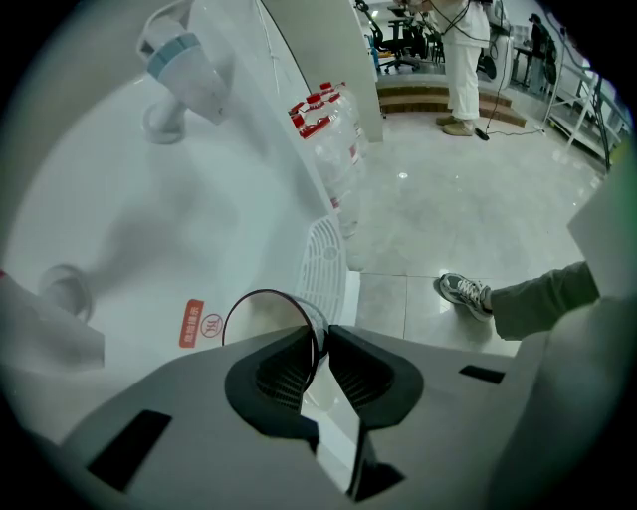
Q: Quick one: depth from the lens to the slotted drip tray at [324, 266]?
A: approx. 21.1 cm
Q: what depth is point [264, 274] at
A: approx. 16.3 cm
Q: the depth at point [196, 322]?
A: approx. 9.2 cm
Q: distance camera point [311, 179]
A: approx. 19.4 cm
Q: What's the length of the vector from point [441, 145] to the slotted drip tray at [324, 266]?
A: approx. 131.6 cm
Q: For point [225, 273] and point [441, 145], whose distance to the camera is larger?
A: point [441, 145]
